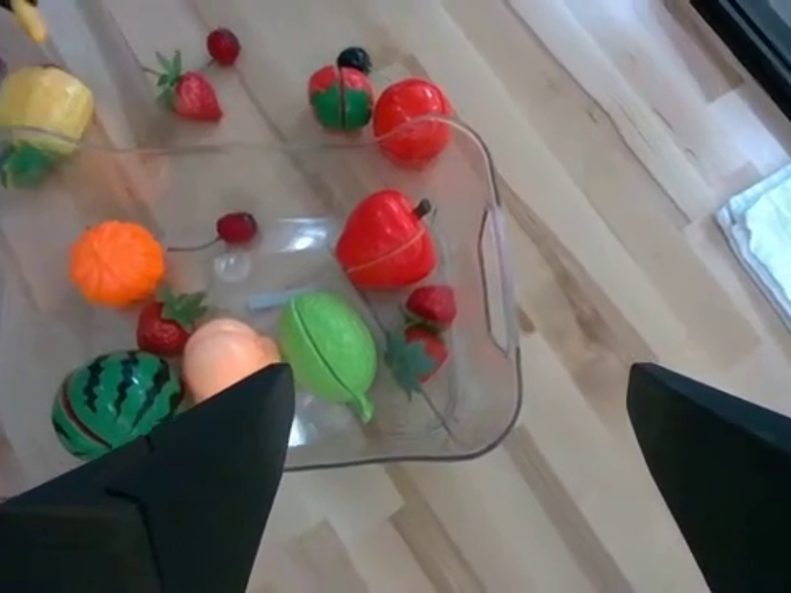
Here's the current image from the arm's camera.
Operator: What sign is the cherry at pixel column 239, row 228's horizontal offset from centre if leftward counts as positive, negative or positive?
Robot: Positive
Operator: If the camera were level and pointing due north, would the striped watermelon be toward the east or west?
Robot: West
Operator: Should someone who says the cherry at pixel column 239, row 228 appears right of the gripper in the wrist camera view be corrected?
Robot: Yes
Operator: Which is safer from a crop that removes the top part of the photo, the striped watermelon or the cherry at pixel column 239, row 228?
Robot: The striped watermelon
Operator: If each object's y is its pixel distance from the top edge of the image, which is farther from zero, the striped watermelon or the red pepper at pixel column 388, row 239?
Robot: The striped watermelon
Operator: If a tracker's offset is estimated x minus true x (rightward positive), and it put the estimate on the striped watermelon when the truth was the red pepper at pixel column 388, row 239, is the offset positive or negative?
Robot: Negative
